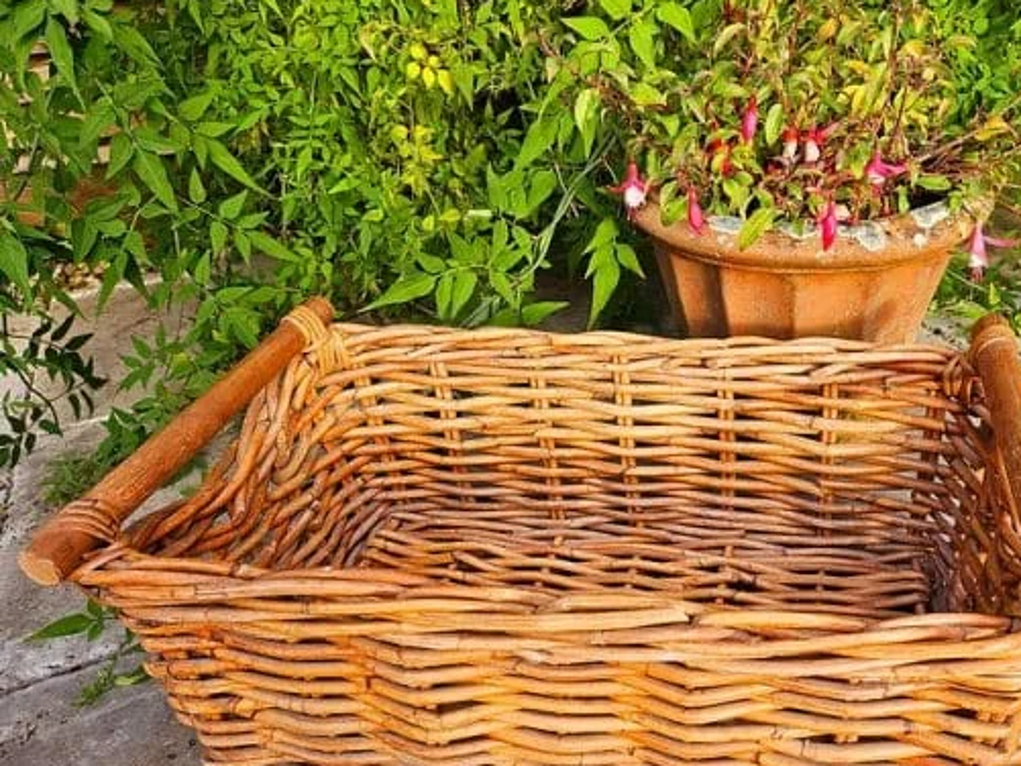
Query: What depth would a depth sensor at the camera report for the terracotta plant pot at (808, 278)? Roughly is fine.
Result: 4 ft or so.
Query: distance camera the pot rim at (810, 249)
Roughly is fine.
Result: 4 ft from the camera.
